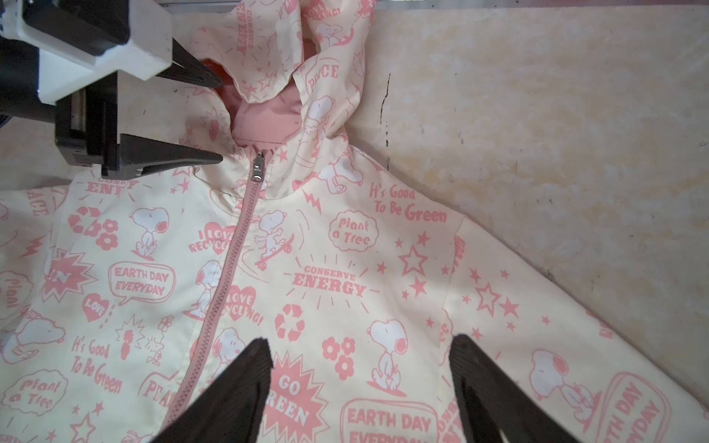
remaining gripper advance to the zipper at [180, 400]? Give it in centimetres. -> Approx. 6.4 cm.
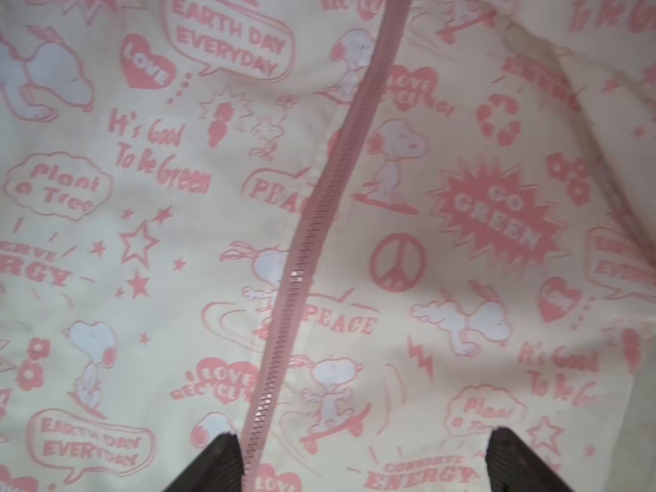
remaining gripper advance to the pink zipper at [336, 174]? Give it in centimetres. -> Approx. 14.3 cm.
